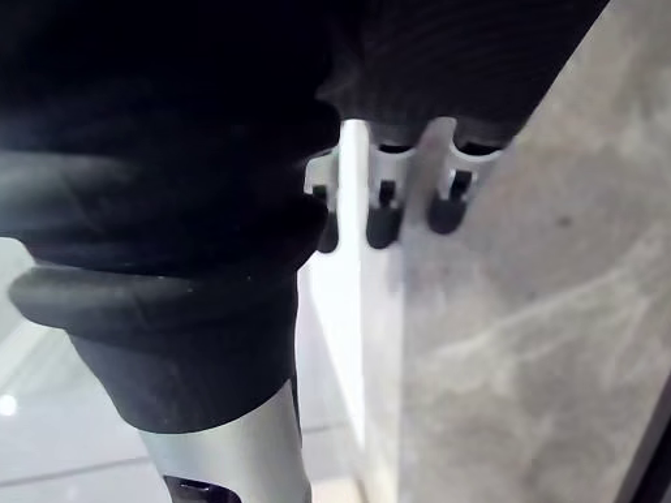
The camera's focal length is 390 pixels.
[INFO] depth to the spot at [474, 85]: 7 centimetres
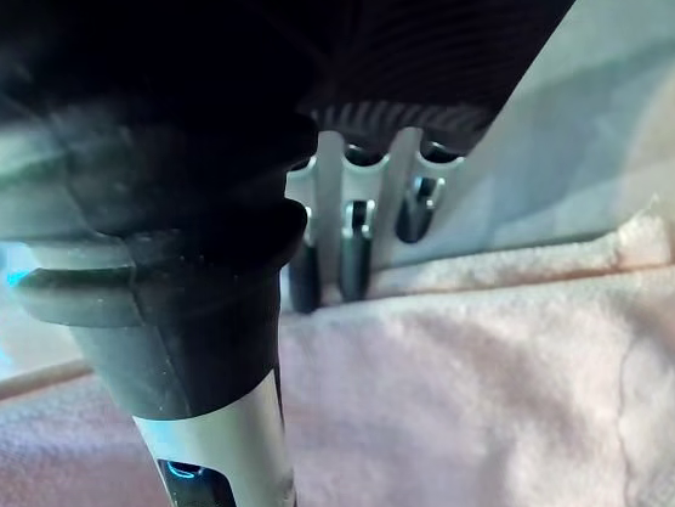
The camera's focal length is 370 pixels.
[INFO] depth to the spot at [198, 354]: 6 centimetres
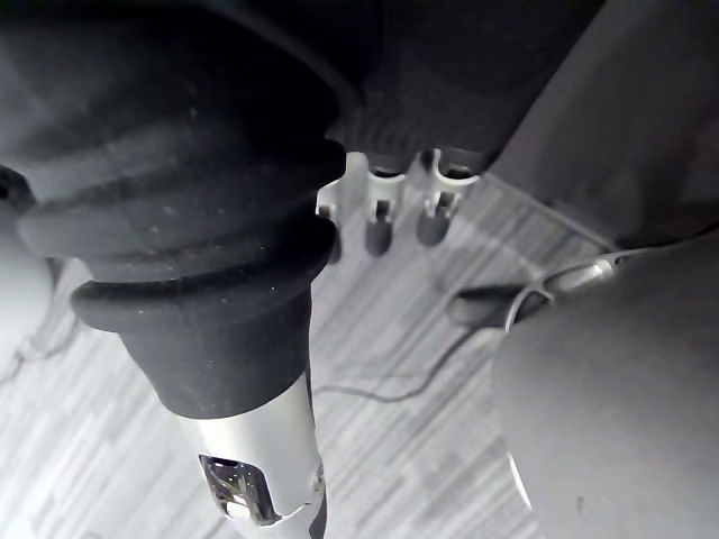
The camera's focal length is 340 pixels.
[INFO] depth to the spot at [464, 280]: 60 centimetres
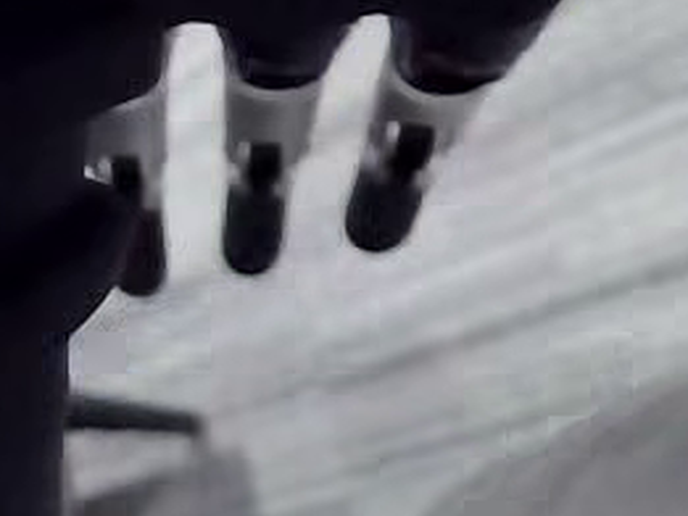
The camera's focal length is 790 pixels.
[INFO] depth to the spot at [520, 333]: 60 centimetres
